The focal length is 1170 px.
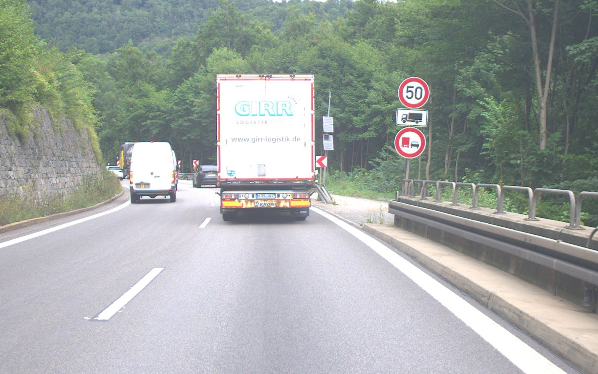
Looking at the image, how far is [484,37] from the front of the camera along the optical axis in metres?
36.5

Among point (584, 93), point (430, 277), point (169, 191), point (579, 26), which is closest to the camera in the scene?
point (430, 277)

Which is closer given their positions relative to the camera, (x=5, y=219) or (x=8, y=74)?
(x=5, y=219)

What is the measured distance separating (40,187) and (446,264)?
65.4ft

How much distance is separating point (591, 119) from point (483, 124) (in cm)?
3293

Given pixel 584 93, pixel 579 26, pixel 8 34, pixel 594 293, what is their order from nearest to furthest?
pixel 594 293
pixel 579 26
pixel 584 93
pixel 8 34

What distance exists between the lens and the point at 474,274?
581 inches

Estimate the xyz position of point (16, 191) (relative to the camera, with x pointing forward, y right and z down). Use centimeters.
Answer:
(3335, -806, 12)

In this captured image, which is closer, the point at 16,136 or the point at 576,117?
the point at 16,136

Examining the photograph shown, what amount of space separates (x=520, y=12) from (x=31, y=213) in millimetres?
14352

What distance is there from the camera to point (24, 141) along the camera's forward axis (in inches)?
1438

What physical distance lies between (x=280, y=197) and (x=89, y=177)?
73.2 feet

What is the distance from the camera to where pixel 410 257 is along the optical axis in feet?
63.1

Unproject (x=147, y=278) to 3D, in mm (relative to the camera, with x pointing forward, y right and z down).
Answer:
(15960, -2070, 1242)

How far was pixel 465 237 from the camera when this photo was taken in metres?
18.9

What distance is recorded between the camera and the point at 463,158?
223 ft

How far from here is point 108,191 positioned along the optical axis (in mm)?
48770

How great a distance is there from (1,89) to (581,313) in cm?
2901

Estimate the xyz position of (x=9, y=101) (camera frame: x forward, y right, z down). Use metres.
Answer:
(36.84, -9.14, -2.67)

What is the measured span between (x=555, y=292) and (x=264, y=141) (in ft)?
57.1

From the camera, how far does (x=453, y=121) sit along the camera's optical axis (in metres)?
71.7

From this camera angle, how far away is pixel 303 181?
29.7 m

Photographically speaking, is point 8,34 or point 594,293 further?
point 8,34
